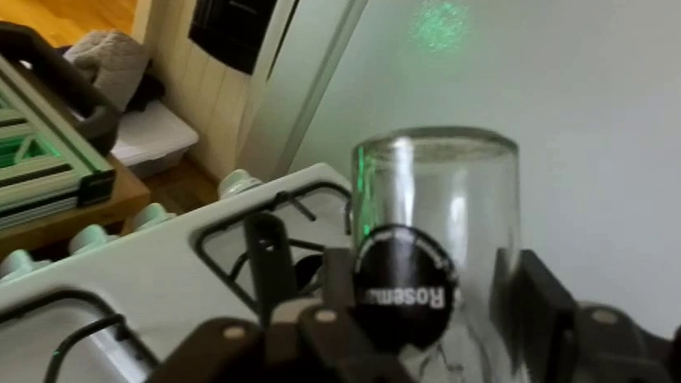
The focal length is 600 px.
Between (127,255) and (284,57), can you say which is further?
(284,57)

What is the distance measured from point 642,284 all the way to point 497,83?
0.855ft

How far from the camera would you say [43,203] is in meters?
0.534

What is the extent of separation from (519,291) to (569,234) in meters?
0.548

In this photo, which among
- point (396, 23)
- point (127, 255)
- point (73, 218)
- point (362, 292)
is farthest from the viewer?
point (396, 23)

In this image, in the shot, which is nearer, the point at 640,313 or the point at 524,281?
the point at 524,281

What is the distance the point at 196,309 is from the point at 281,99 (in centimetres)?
45.8

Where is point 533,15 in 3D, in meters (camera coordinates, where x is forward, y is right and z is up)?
(0.648, 0.200, 0.184)

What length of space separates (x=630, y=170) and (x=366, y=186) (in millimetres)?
541

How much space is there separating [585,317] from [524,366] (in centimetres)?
3.3

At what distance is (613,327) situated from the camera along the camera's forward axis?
123 mm

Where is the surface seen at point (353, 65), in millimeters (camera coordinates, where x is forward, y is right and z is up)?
(794, 16, 164)

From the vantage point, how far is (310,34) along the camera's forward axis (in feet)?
2.676

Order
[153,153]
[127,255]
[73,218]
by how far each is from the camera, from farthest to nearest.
1. [153,153]
2. [73,218]
3. [127,255]

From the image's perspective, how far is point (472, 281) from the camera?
0.148 metres

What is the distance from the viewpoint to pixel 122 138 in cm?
193.3

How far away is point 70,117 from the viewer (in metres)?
0.634

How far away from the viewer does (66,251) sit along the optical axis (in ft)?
1.867

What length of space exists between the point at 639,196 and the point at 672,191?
0.095 ft

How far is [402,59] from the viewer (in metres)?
0.749

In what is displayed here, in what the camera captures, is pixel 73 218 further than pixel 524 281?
Yes

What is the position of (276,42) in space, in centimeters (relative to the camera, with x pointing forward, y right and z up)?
(87.9, -9.3, 21.5)

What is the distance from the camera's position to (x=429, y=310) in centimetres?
14.5
